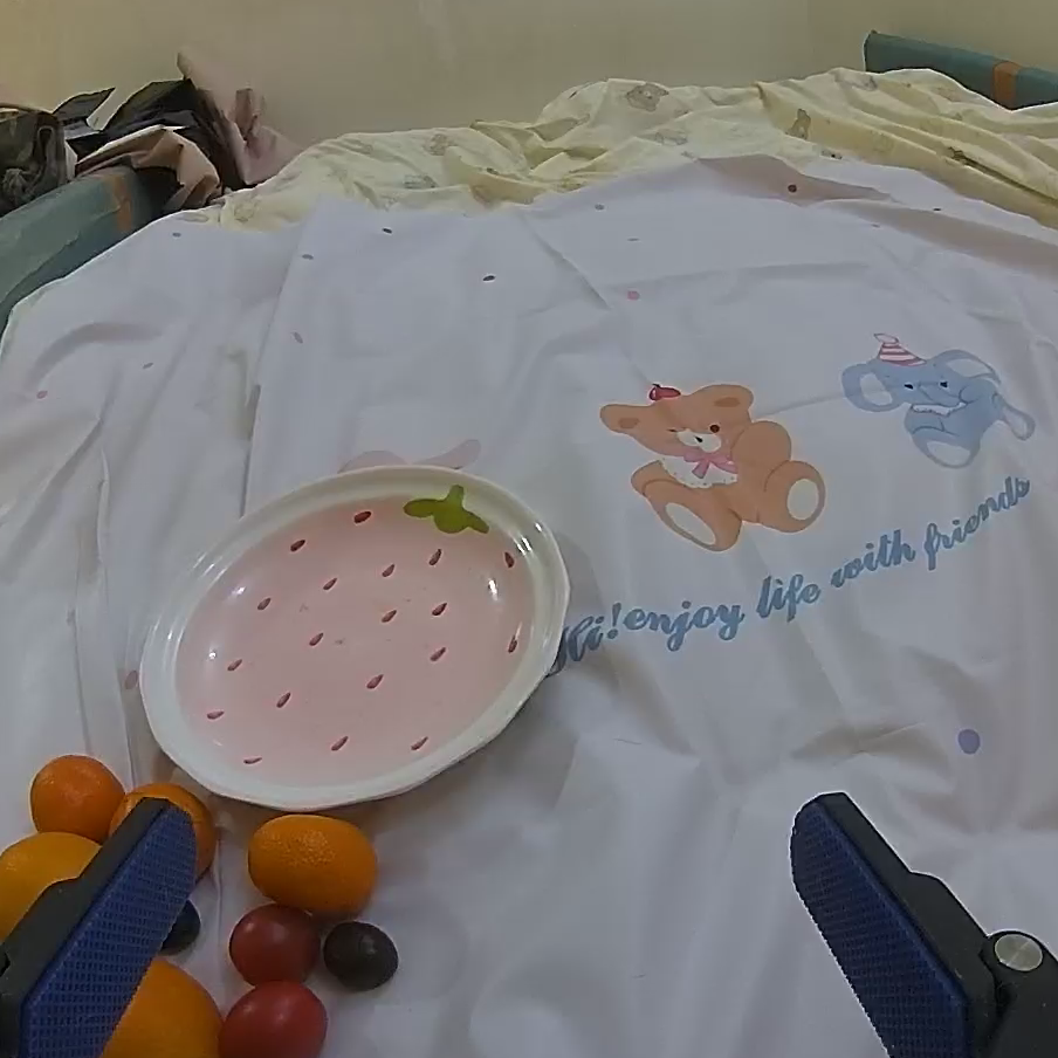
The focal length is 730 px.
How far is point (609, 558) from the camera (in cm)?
32.3
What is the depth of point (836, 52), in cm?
118.5
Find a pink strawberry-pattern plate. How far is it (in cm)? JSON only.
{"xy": [174, 686], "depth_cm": 30.7}
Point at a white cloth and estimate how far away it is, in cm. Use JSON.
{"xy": [877, 756], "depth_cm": 24.0}
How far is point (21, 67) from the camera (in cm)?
99.7
